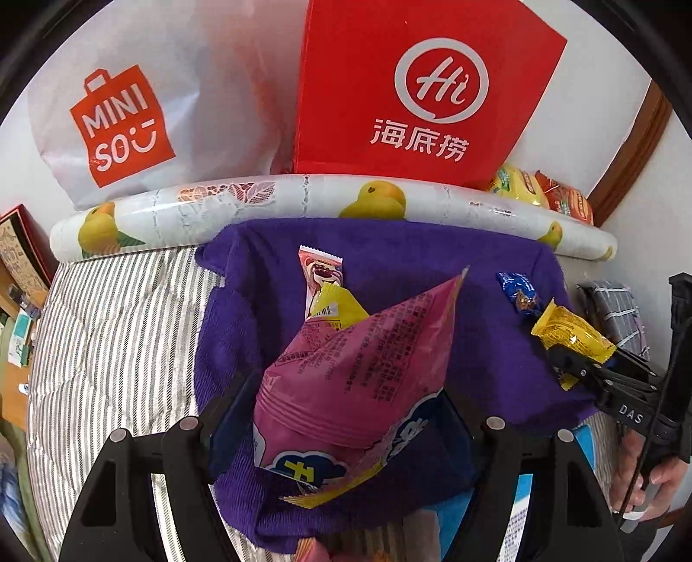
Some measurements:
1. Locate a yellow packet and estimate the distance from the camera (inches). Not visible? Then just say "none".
(335, 308), 5.0 inches
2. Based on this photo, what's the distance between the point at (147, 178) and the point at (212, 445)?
8.1 inches
